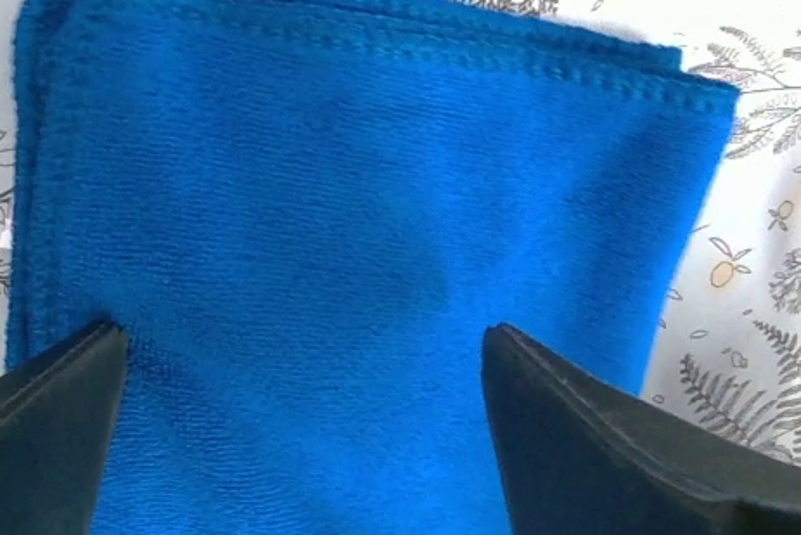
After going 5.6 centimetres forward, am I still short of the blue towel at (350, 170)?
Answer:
no
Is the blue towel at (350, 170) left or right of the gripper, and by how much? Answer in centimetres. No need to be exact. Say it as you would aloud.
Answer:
one centimetre right
